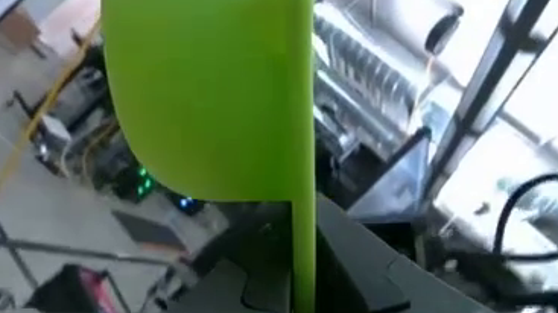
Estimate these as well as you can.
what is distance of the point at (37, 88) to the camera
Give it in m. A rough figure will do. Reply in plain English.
It's 5.0 meters away.
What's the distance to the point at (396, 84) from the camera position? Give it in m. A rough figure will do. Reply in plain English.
It's roughly 4.7 meters from the lens.
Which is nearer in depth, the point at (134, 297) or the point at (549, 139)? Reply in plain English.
The point at (134, 297), by the look of it.
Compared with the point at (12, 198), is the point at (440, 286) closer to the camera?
Yes.
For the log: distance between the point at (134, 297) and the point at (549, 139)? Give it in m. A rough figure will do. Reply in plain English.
My estimate is 3.4 meters.
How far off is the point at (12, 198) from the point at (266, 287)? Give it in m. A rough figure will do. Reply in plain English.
It's about 3.4 meters.
